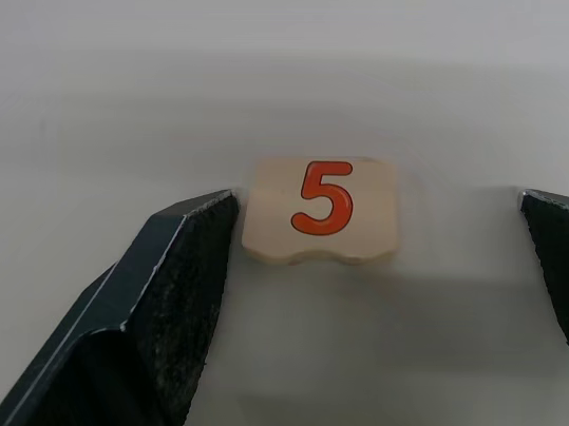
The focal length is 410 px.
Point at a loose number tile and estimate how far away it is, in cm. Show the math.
Location: (322, 207)
Endpoints: (246, 209), (397, 211)
Apparent span = √((397 − 246)² + (211 − 209)²) = 151 px
True span ≈ 3.6 cm
Distance = focal length × true span ÷ apparent span = 410 × 3.6 ÷ 151 = 9.8 cm
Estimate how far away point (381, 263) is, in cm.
9.4
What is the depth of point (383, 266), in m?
0.093
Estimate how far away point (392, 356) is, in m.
0.083
